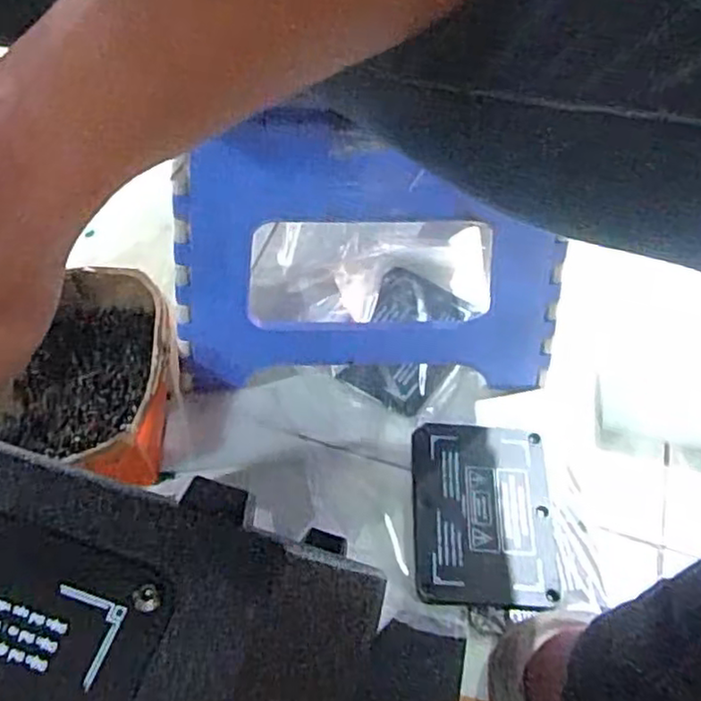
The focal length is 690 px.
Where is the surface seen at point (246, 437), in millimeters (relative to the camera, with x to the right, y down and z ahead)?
(-87, 72, 575)

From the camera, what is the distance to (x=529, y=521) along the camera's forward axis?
535 millimetres

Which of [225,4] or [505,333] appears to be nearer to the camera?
[225,4]

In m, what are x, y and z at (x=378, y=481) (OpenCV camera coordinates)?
(0.023, 0.104, 0.557)

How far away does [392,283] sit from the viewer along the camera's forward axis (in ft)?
2.20

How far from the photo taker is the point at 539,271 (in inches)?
19.93

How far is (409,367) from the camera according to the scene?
1.986 ft

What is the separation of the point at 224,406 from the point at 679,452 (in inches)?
15.06

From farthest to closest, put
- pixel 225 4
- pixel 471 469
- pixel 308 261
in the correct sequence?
pixel 308 261 > pixel 471 469 > pixel 225 4

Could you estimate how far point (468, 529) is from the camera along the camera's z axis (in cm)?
52.7

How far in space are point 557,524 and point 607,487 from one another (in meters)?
0.06

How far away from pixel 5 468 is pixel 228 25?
6.05 inches

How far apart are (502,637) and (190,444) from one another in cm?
27.7

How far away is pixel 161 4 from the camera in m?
0.18

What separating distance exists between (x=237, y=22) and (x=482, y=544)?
0.43 m

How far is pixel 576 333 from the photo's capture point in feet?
2.06

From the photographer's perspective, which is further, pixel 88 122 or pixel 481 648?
pixel 481 648

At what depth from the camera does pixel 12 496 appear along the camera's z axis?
8.61 inches

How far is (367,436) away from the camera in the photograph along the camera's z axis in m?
0.58

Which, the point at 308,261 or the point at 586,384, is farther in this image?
the point at 308,261

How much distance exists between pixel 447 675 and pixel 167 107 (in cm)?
42.0

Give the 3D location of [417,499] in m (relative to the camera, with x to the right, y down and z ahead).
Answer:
(0.052, 0.116, 0.545)

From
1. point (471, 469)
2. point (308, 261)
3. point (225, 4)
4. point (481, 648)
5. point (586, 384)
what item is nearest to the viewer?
point (225, 4)
